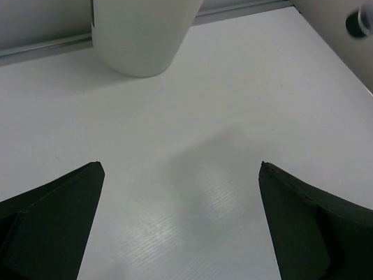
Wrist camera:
Input: Estimate the real-world distance between the spot at 230,102 and the bin located at 150,23.
Options: 475 millimetres | 113 millimetres | 55 millimetres | 232 millimetres
Output: 232 millimetres
Input: How far back from the lens is the bin located at 150,23?
Options: 386 millimetres | 2793 millimetres | 1444 millimetres | 747 millimetres
Output: 386 millimetres
Input: What's the distance to the spot at 139,43 from the camera position?
Options: 871 millimetres | 423 millimetres
Output: 423 millimetres
Input: Estimate, in the real 3D scene, the distance from the spot at 371,47 to the spot at 228,79.
Options: 491 millimetres | 1470 millimetres | 707 millimetres | 1020 millimetres
Output: 491 millimetres
